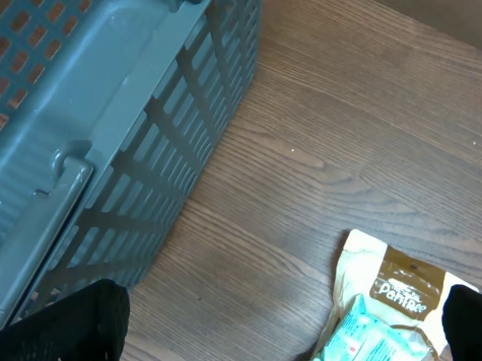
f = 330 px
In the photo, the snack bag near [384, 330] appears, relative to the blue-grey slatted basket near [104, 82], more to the right.
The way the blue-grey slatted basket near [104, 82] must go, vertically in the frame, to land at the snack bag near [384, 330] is down.
